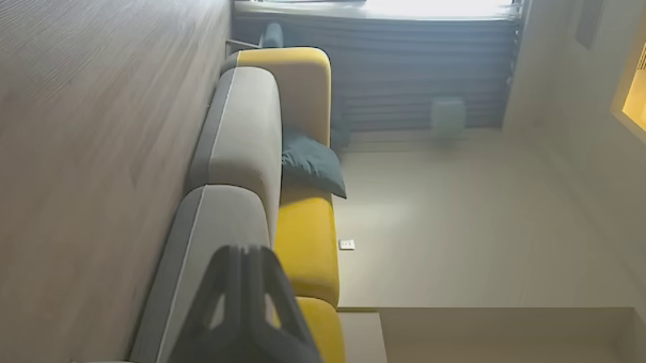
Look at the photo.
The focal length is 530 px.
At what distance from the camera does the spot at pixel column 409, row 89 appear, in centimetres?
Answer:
It's 372.2 cm away.
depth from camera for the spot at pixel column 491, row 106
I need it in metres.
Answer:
Approximately 3.838 m.
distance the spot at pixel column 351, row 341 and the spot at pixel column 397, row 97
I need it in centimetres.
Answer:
About 195.4 cm.
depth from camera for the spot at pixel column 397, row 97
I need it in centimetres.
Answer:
The depth is 373.9 cm.
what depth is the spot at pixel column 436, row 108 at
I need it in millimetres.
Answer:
3714 mm.
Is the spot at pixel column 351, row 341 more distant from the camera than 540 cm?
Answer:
nope
